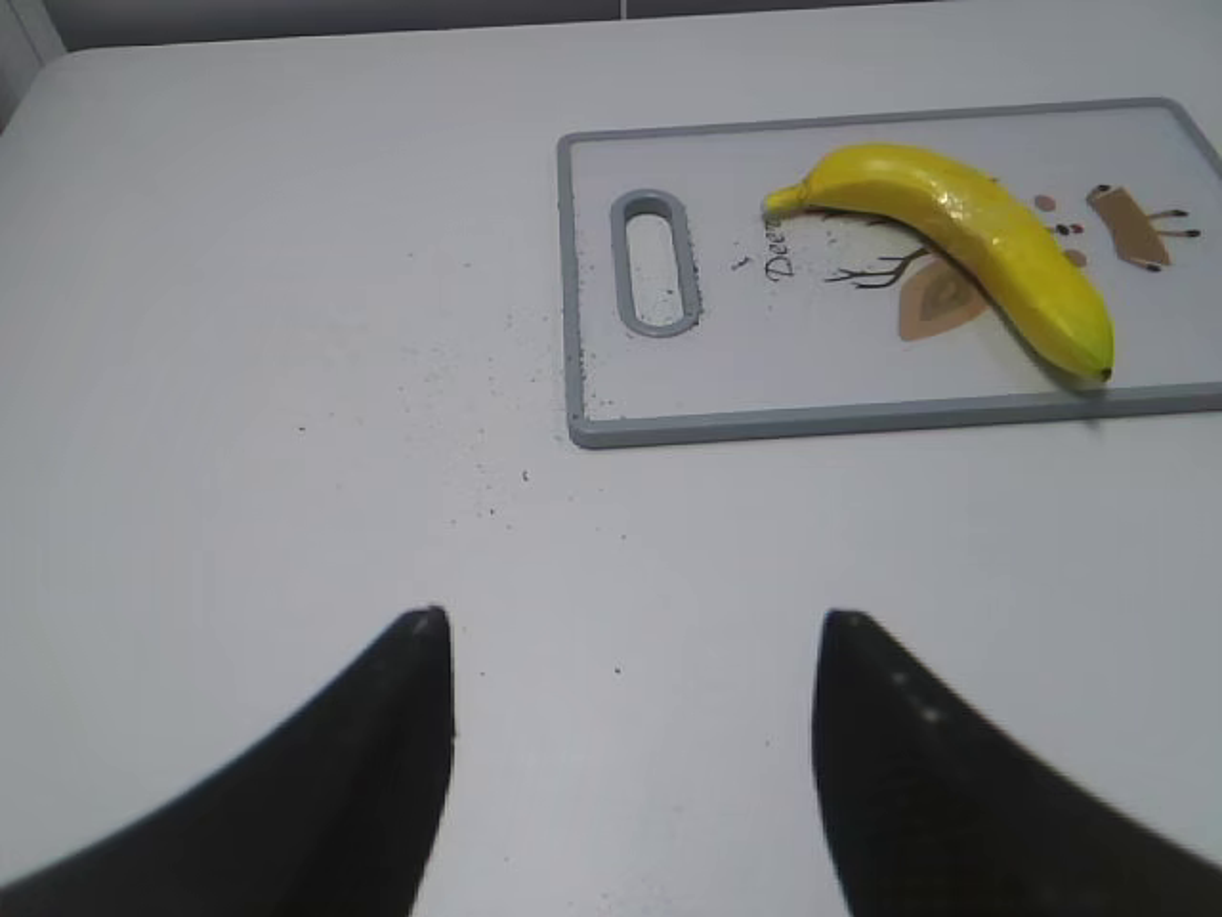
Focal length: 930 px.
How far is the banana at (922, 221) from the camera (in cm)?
46.2
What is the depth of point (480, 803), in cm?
33.3
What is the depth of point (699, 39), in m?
0.628
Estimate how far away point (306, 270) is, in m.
0.516
